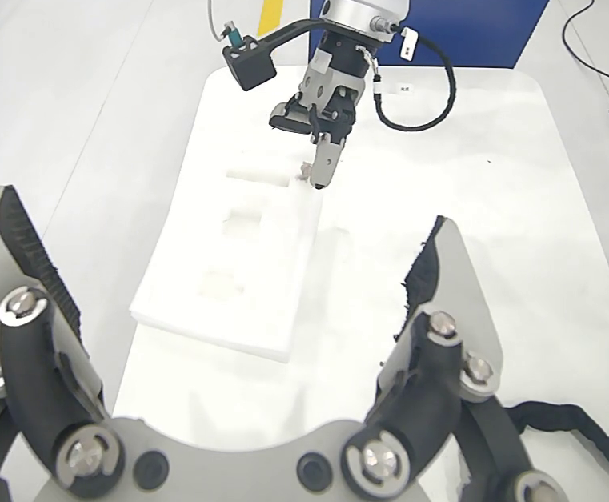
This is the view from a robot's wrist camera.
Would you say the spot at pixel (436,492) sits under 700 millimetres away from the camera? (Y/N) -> Y
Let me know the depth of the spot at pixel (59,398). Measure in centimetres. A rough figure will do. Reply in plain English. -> The z-distance from the camera to the spot at pixel (59,398) is 7 centimetres.
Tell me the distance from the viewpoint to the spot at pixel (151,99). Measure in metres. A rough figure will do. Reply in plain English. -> Relative to the camera, the spot at pixel (151,99) sits at a depth of 1.47 metres.
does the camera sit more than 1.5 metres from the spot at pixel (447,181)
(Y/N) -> N
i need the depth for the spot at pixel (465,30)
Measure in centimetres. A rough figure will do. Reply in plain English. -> From the lens, the spot at pixel (465,30) is about 70 centimetres away.
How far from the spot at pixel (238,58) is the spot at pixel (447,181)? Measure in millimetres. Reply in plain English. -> The 3D distance between the spot at pixel (447,181) and the spot at pixel (238,58) comes to 397 millimetres.
